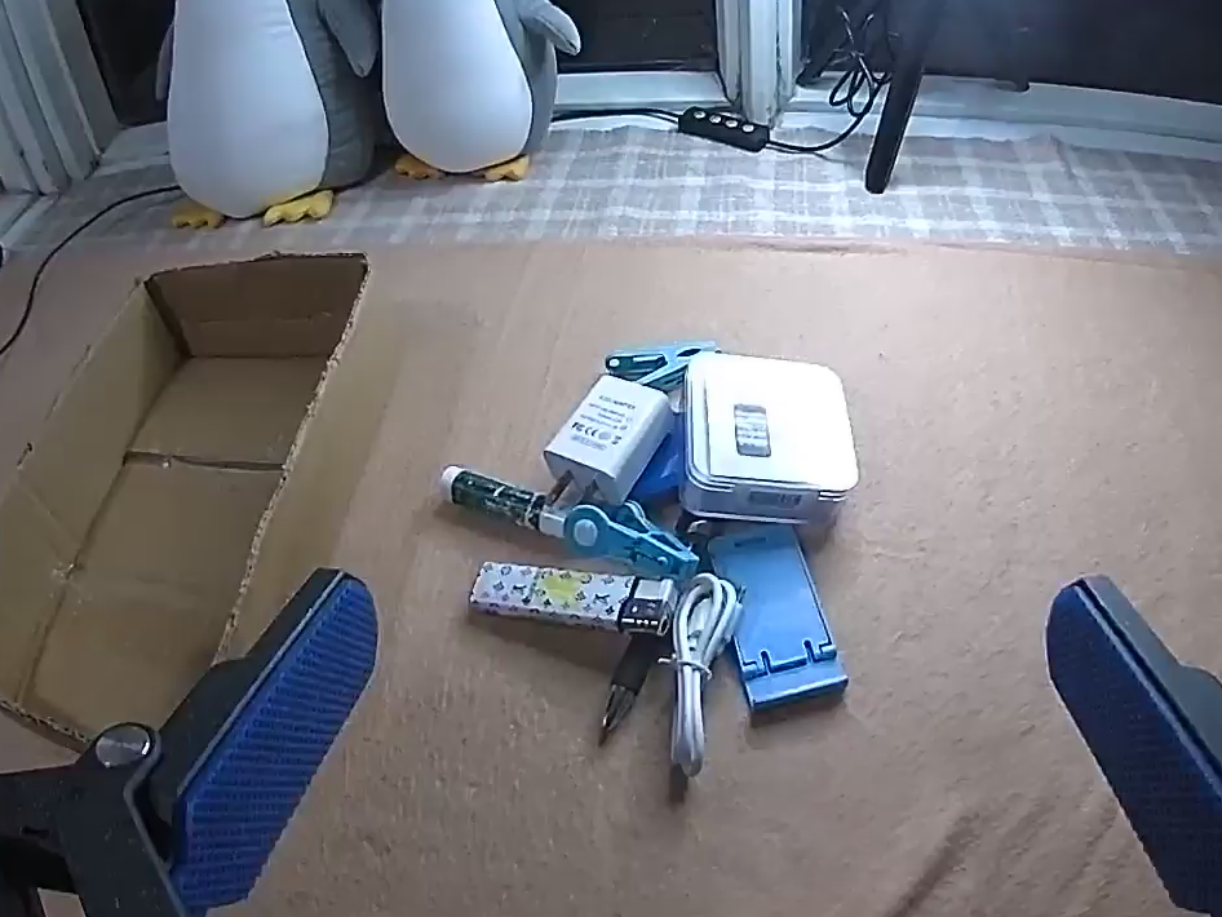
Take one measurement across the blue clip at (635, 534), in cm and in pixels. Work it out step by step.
Physical size ≈ 4.9 cm
Endpoints: (565, 519), (688, 547)
Size in pixels = √((688 - 565)² + (547 - 519)²) = 126 px
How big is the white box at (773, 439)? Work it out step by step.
Physical size ≈ 7.0 cm
Endpoints: (685, 434), (853, 444)
Size in pixels = √((853 - 685)² + (444 - 434)²) = 168 px
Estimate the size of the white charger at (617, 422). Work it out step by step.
Physical size ≈ 5.0 cm
Endpoints: (578, 485), (641, 385)
Size in pixels = √((641 - 578)² + (485 - 385)²) = 118 px
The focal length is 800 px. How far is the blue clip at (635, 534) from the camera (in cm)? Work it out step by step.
Distance from the camera = focal length × physical size / size in pixels = 800 × 4.9 / 126 = 31.1 cm
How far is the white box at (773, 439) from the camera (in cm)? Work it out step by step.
Distance from the camera = focal length × physical size / size in pixels = 800 × 7.0 / 168 = 33.3 cm
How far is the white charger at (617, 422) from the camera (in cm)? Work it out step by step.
Distance from the camera = focal length × physical size / size in pixels = 800 × 5.0 / 118 = 33.9 cm
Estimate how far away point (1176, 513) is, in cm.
31.6
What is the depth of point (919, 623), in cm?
29.1
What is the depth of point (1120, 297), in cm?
42.8
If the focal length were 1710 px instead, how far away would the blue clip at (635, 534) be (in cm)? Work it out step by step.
Distance from the camera = focal length × physical size / size in pixels = 1710 × 4.9 / 126 = 66.5 cm
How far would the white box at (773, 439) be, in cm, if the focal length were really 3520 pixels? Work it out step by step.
Distance from the camera = focal length × physical size / size in pixels = 3520 × 7.0 / 168 = 146.7 cm
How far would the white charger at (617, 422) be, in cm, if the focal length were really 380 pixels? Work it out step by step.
Distance from the camera = focal length × physical size / size in pixels = 380 × 5.0 / 118 = 16.1 cm
